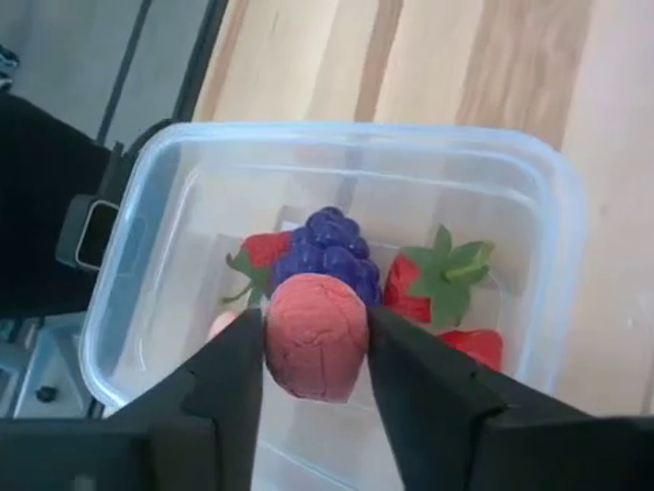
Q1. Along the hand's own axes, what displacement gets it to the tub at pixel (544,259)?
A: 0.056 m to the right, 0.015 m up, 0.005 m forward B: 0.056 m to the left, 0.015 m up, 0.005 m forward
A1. A

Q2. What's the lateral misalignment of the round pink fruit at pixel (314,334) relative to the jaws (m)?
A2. 0.002 m to the left

